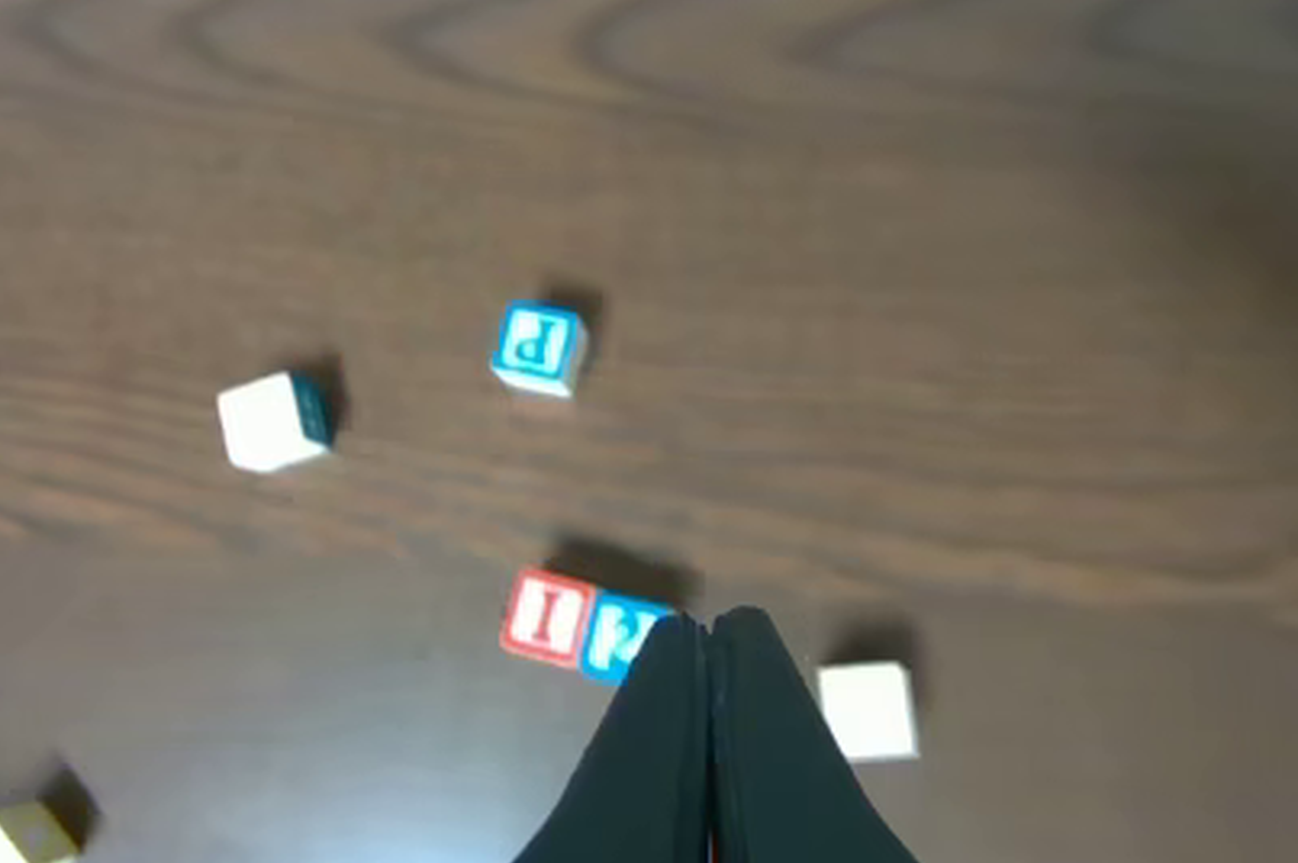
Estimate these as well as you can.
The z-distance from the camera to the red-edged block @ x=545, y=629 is 39 cm.
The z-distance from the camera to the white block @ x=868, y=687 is 38 cm.
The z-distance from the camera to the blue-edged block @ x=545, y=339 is 43 cm.
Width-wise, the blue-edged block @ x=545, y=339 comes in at 3 cm.
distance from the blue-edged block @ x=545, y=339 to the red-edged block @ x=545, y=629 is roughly 11 cm
